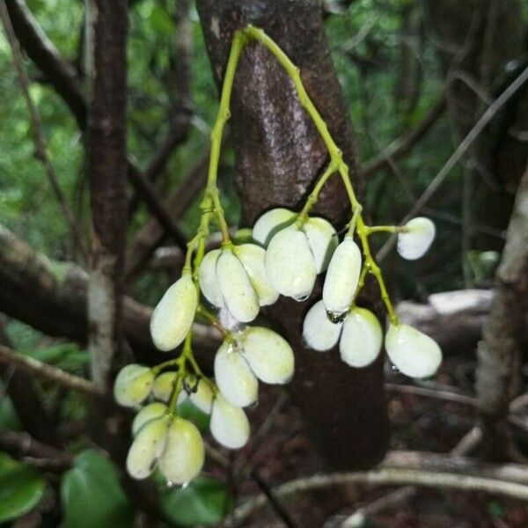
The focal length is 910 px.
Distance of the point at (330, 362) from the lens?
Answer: Along the camera's viewing axis, the point at (330, 362) is 35.2 cm out.
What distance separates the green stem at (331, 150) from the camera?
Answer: The camera is separated from the green stem at (331, 150) by 27.6 cm.
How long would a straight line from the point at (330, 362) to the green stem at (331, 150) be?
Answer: The distance from the point at (330, 362) to the green stem at (331, 150) is 10.5 cm.
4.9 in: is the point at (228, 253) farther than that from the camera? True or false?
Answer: True
